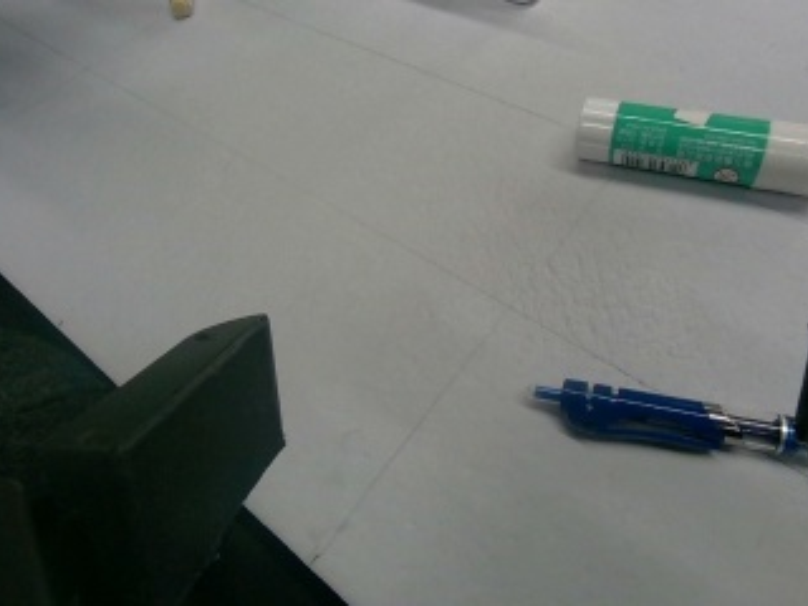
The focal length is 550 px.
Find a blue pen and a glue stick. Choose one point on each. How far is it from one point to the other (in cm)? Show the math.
Blue pen: at (607, 412), depth ≈ 17.8 cm
Glue stick: at (748, 152), depth ≈ 20.7 cm
Offset in the image plane ≈ 11.0 cm
Depth offset = 20.7 - 17.8 = 2.9 cm
Distance = √(offset in the image plane² + depth offset²) = √(11.0² + 2.9²) = 11.4 cm
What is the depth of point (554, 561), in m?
0.165
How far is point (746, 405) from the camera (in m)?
0.181
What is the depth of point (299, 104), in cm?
28.5
